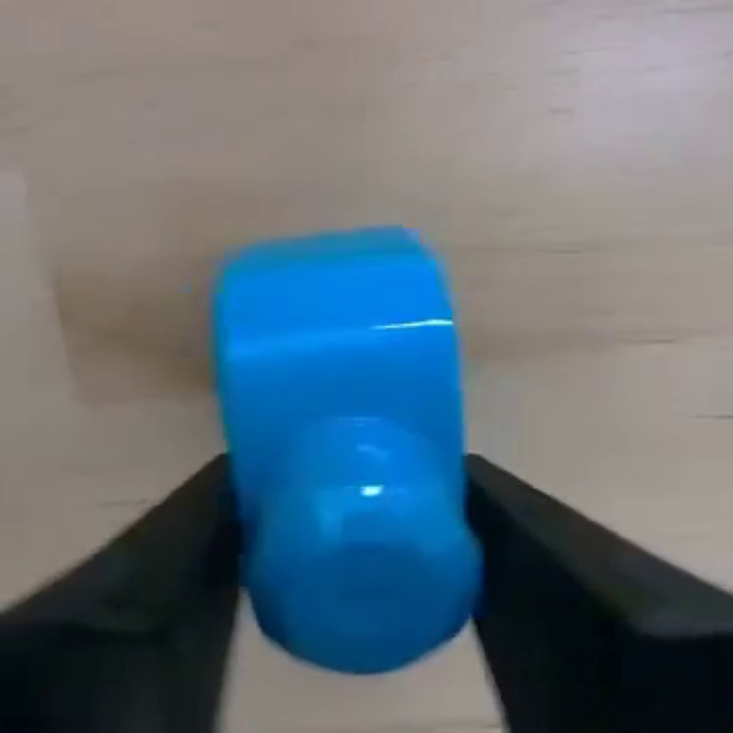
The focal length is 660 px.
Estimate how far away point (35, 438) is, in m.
0.134
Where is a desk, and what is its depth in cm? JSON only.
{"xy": [656, 204], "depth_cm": 11.7}
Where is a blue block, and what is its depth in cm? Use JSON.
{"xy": [339, 440], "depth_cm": 7.8}
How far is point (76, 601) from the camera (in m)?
0.059
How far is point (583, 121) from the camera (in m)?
0.112
